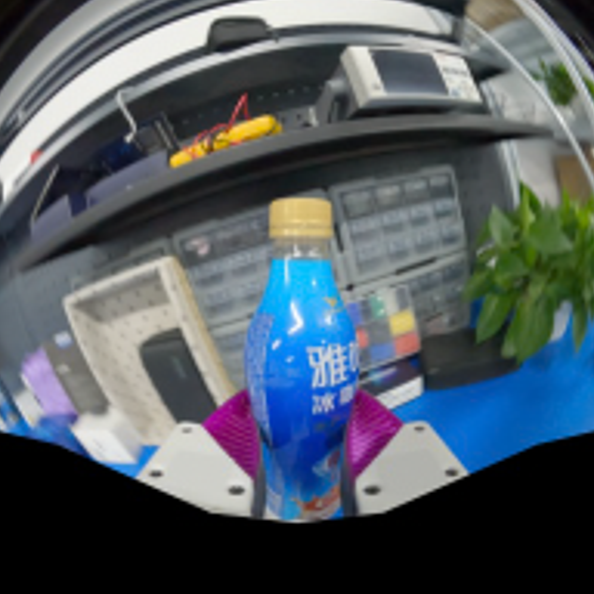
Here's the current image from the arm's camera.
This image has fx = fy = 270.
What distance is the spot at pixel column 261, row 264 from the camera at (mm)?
468
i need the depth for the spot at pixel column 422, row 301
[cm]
52.3
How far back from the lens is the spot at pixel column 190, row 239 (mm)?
437
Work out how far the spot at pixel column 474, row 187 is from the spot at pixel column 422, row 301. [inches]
16.6
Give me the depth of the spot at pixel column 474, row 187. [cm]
61.0
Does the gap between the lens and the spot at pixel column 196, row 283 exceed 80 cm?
no
